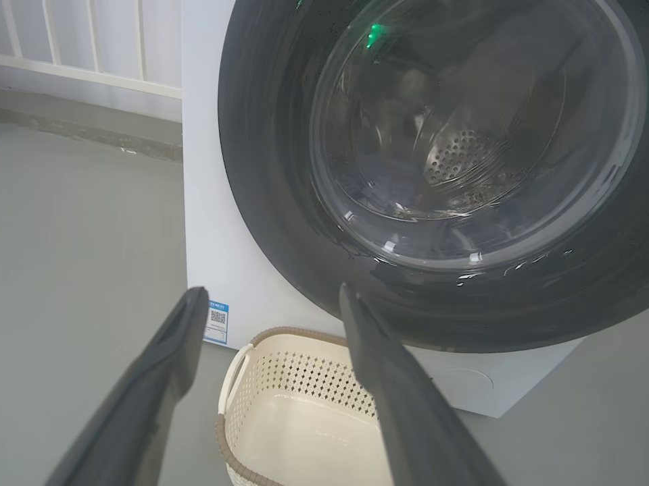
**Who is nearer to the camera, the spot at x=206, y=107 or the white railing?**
the spot at x=206, y=107

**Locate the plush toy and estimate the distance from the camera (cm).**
not found

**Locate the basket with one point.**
x=297, y=377

